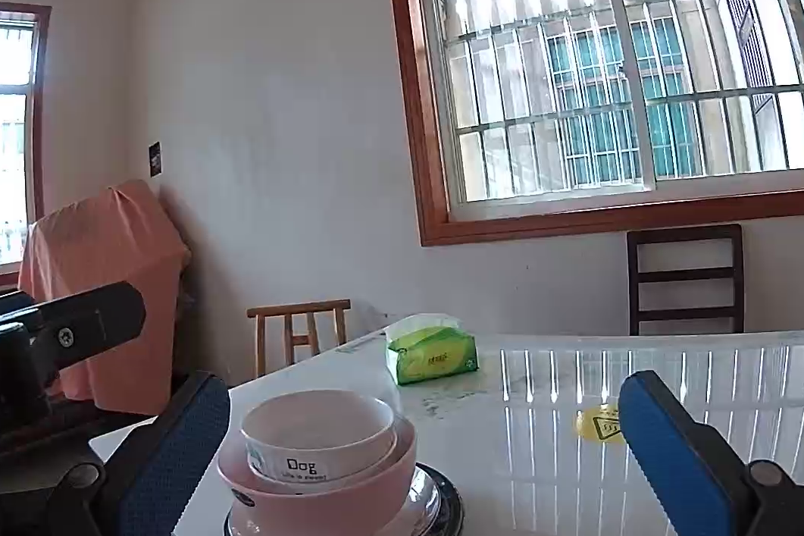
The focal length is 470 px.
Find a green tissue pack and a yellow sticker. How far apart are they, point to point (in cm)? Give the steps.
Green tissue pack: at (428, 345), depth: about 71.2 cm
Yellow sticker: at (597, 424), depth: about 48.0 cm
Offset across the image: about 19.8 cm
Depth offset = 71.2 - 48.0 = 23.2 cm
Total distance = sqrt(offset across the image^2 + depth offset^2) = sqrt(19.8^2 + 23.2^2) = 30.5 cm
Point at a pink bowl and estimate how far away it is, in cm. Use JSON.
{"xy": [340, 519], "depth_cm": 25.2}
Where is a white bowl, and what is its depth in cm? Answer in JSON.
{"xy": [302, 437], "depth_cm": 33.5}
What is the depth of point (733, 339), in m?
0.64
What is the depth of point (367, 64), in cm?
166.9
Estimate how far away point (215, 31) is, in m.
2.12
